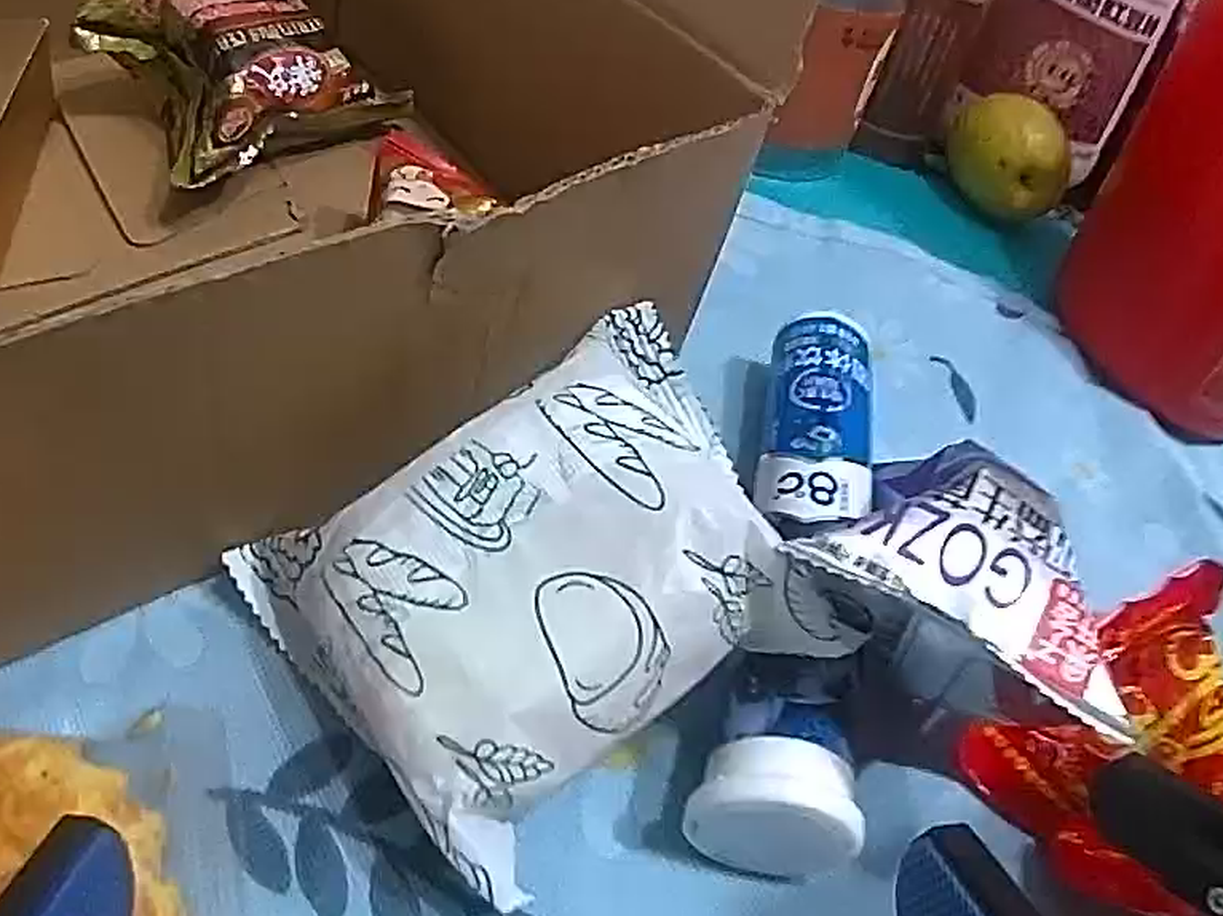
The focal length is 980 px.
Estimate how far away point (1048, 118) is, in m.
0.33
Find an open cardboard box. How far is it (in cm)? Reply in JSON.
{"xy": [125, 428], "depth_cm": 14.5}
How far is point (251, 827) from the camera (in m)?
0.17
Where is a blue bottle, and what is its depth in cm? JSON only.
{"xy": [803, 458], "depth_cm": 21.5}
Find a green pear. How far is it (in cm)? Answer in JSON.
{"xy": [1001, 146], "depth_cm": 33.0}
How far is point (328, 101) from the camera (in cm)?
26.5
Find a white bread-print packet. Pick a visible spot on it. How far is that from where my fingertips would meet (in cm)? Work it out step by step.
Where the fingertips would meet: at (502, 799), depth: about 13.1 cm
White bread-print packet: at (527, 584), depth: about 15.8 cm
Forward = object depth - fingertip depth = 15.8 - 13.1 = 2.7 cm
Right of the fingertips: about 0.4 cm
Down from the fingertips: about -2.8 cm
Distance = sqrt(forward^2 + right^2 + down^2) = sqrt(2.7^2 + 0.4^2 + (-2.8)^2) = 3.9 cm
